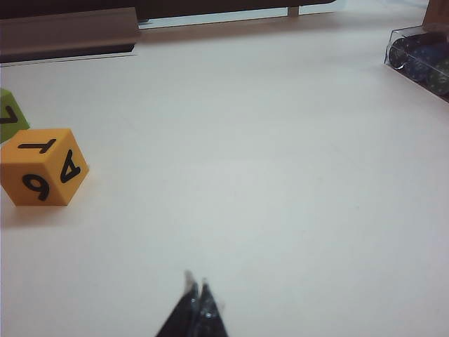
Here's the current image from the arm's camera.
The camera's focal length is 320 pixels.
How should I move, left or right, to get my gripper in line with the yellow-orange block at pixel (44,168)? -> Left
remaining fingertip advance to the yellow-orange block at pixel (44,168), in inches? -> 6.2 in
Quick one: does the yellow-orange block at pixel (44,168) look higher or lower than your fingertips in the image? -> Higher
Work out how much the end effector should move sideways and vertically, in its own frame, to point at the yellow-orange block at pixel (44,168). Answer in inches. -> 5.7 in left; 2.2 in down
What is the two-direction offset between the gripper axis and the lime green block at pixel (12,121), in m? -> 0.255 m left; 0.071 m down
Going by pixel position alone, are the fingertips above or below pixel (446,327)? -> Above
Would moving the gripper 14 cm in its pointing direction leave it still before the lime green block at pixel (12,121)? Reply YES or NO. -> YES
